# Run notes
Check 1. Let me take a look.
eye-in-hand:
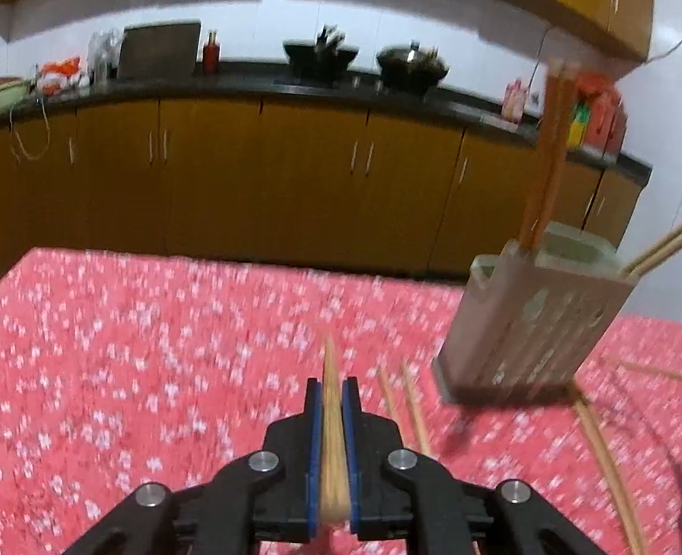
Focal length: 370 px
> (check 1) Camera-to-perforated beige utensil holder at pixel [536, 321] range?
Maybe 0.23 m.
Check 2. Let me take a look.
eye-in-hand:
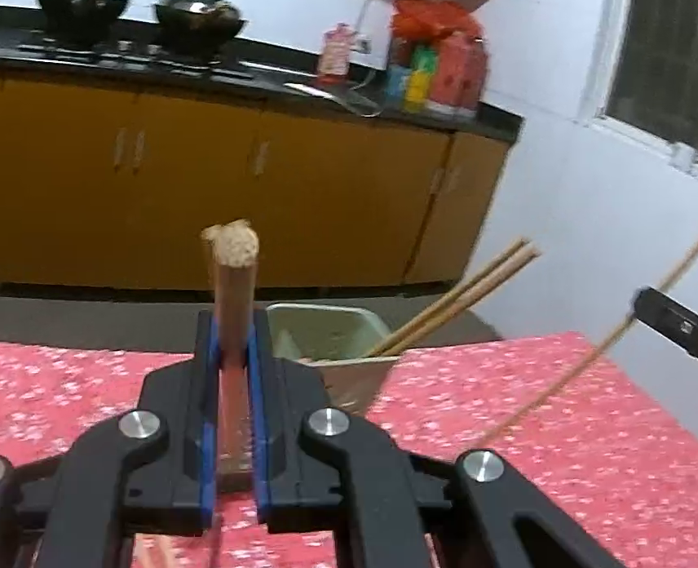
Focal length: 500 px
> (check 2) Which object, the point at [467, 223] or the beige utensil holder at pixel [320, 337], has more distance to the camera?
The point at [467, 223] is the more distant one.
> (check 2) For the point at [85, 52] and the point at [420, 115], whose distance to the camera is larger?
It would be the point at [420, 115].
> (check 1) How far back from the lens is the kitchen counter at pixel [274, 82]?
Close to 1.24 m.
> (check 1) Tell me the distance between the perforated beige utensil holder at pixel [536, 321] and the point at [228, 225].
1.30 m
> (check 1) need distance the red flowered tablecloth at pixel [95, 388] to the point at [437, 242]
Around 1.44 m.
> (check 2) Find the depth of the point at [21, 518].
Depth: 0.05 m.
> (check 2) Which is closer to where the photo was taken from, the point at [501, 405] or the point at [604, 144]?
The point at [501, 405] is closer to the camera.
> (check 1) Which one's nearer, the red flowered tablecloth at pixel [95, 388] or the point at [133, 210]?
I'd say the red flowered tablecloth at pixel [95, 388].
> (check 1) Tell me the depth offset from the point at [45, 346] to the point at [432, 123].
The gap is 1.00 m.
